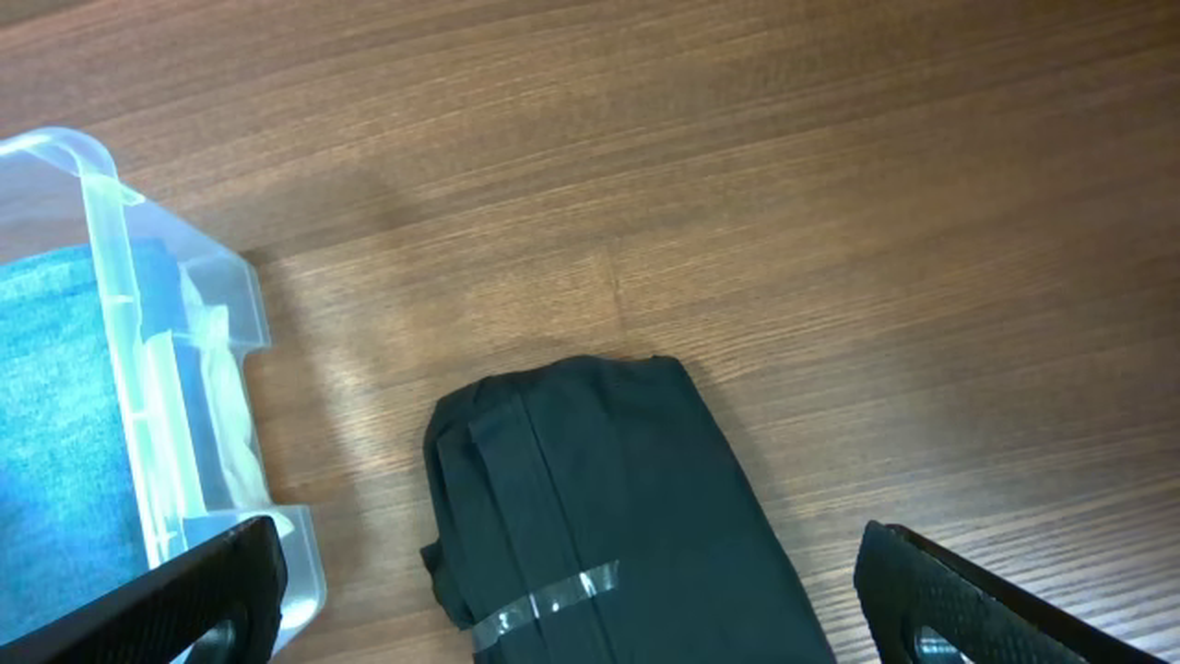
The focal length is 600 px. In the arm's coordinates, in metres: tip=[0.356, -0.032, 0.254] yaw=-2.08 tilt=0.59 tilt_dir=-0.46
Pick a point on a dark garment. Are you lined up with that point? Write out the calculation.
Dark garment: pixel (583, 469)
Spot straight below the gripper: (601, 464)
Error right in the image ≈ -0.009 m
Error up in the image ≈ -0.003 m
Image right, in the arm's axes = (cos(yaw), sin(yaw)) = (cos(-2.08), sin(-2.08)) = (-0.487, -0.873)
Image up, in the arm's axes = (-sin(yaw), cos(yaw)) = (0.873, -0.487)
Move = error right × image right + error up × image up = -0.009 × (-0.487, -0.873) + (-0.003) × (0.873, -0.487) = (0.002, 0.009) m
Goal = tip + move = (0.356, -0.032) + (0.002, 0.009) = (0.358, -0.023) m
Length of the move = √(0.002² + 0.009²) = 0.009 m
Lined up (within 0.02 m)? 0.009 < 0.02, so yes
